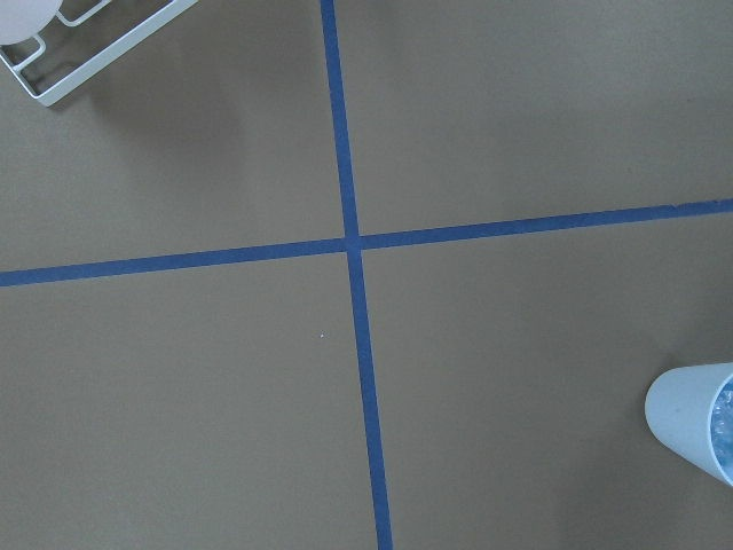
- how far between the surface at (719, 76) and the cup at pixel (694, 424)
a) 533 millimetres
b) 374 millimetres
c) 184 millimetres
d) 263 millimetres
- d
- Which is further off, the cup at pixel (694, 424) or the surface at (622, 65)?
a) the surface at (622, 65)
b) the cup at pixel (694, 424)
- a
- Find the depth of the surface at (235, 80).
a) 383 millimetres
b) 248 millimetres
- a
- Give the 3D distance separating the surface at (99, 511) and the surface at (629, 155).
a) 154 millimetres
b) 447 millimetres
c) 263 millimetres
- b
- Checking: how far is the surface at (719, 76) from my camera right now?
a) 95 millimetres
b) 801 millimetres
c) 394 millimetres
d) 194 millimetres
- c
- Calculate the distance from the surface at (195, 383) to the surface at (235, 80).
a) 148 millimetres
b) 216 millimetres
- b
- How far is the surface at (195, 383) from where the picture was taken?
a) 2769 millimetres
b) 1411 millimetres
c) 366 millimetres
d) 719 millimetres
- c
